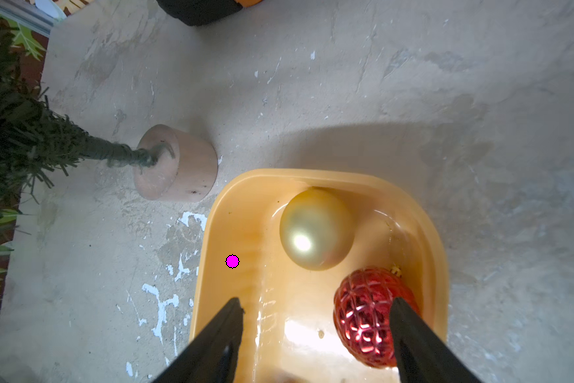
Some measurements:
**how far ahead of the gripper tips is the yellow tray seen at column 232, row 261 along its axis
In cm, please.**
7.4 centimeters

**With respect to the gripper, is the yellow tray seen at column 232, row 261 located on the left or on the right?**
left

